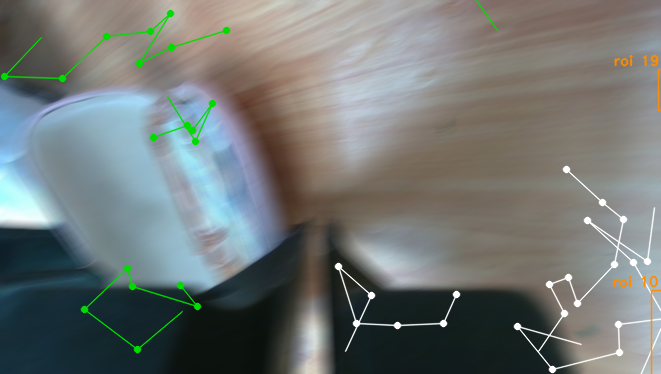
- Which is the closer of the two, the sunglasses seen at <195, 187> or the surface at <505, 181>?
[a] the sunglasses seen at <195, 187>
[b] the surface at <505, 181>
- b
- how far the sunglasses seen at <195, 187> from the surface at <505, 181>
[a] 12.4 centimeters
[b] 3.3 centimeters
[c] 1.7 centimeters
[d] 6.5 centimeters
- a
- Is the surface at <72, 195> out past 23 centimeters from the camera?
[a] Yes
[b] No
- b
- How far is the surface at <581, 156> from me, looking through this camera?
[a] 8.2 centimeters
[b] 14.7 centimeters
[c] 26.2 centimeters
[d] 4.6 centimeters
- a
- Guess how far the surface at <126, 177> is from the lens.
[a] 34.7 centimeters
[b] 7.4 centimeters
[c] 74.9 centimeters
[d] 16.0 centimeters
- d
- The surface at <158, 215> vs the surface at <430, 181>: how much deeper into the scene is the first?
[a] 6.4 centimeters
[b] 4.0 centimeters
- a
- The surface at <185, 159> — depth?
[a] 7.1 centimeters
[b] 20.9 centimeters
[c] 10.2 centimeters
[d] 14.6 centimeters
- d
